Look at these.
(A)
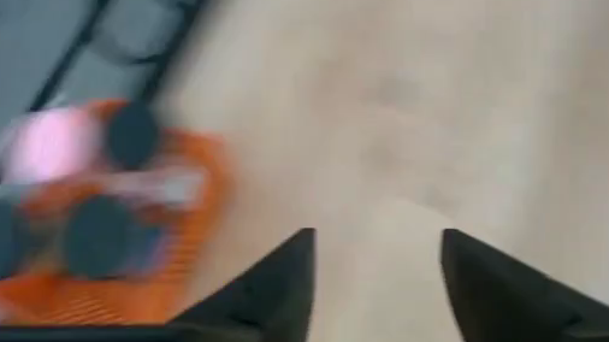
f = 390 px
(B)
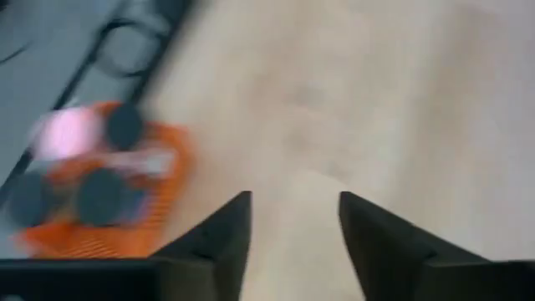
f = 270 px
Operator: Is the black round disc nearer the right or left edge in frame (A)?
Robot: left
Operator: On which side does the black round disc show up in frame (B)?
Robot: left
